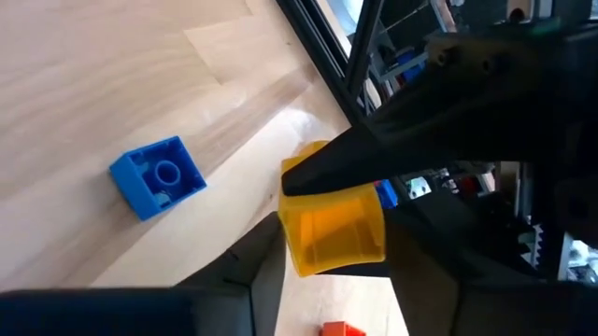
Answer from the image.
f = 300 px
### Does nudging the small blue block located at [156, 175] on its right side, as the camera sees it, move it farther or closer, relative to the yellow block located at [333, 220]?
Farther.

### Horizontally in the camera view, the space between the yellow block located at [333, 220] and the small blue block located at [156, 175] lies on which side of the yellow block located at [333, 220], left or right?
Left.

